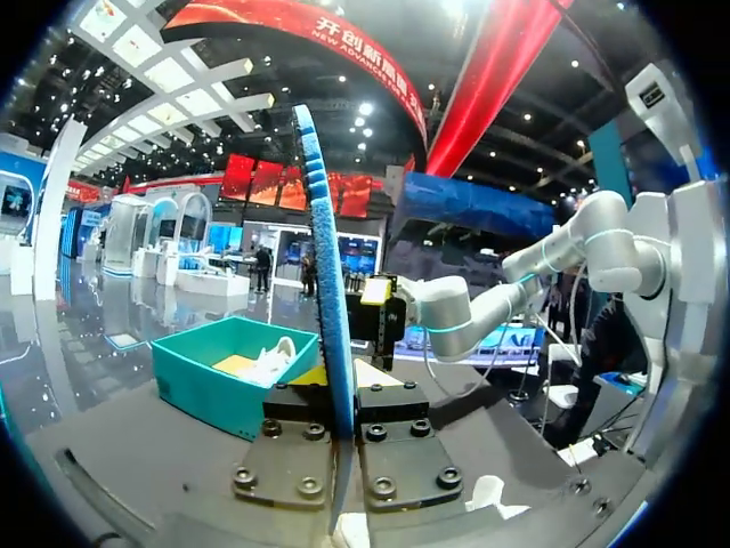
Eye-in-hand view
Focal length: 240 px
Operator: For this photo, is the surface at x=543, y=211 or the surface at x=434, y=158 closer to the camera?
Robot: the surface at x=543, y=211
Operator: Distance from camera to the surface at x=178, y=364: does it exceed 0.2 meters?
Robot: yes
Operator: How far away does the surface at x=379, y=236 sit from the point where this was shot?
Robot: 6.45 meters
Operator: What's the distance from my viewpoint to the surface at x=529, y=433?
Robot: 0.38 meters
